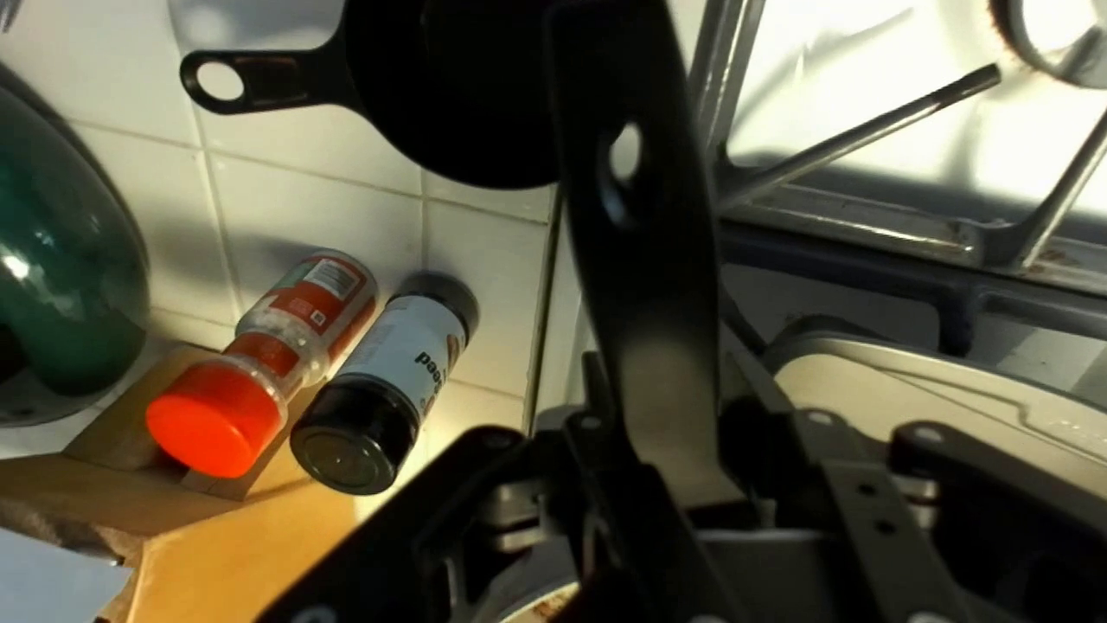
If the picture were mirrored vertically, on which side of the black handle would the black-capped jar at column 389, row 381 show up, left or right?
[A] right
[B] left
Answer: [B]
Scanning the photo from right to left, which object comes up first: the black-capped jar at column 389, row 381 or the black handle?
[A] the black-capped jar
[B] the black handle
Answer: [B]
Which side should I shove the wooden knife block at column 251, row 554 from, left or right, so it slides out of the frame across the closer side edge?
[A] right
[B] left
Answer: [A]
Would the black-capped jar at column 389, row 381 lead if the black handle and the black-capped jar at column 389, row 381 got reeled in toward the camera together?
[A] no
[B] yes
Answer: [A]
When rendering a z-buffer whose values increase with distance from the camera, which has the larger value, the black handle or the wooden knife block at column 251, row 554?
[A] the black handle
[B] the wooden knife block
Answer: [B]
